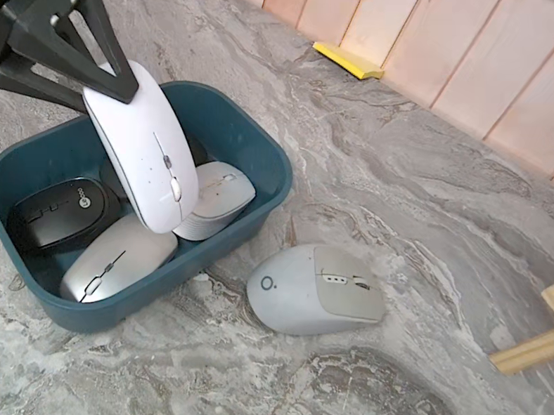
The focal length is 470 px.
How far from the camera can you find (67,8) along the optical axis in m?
0.237

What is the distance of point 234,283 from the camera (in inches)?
16.55

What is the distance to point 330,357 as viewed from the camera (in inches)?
15.97

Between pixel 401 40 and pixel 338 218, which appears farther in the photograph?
pixel 401 40

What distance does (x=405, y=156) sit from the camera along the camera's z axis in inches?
22.84

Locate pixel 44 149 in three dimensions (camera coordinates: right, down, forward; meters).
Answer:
(-0.203, -0.047, 0.376)

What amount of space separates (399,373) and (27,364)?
289 mm

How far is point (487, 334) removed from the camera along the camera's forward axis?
1.516 ft

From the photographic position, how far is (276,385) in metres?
0.378

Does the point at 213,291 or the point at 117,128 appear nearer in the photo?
the point at 117,128

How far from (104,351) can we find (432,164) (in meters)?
0.406

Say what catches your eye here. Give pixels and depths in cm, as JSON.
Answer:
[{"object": "white ribbed mouse", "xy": [221, 196], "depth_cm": 43.1}, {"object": "silver mouse", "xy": [116, 262], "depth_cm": 36.6}, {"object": "black Lecoo mouse", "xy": [58, 213], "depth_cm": 37.5}, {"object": "slim white mouse", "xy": [151, 161], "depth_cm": 29.1}]

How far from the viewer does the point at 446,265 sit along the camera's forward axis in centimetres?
49.7

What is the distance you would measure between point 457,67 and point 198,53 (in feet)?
1.015

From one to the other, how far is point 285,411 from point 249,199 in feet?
0.556

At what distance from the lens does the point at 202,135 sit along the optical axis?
0.483 m

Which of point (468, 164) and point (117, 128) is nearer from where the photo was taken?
point (117, 128)

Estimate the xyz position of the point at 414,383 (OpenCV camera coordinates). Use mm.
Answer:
(99, 126, 414)
